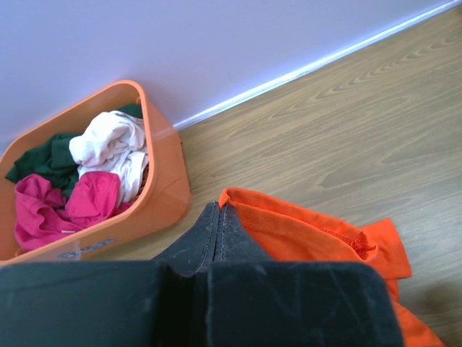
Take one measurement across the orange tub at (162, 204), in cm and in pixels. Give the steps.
Real span ≈ 29.1 cm
Opposite edges: (58, 115), (107, 248)
Span in pixels = √((107 - 58)² + (248 - 115)²) = 142 px
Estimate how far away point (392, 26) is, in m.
0.54
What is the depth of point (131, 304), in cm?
3.1
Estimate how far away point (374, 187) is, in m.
0.46
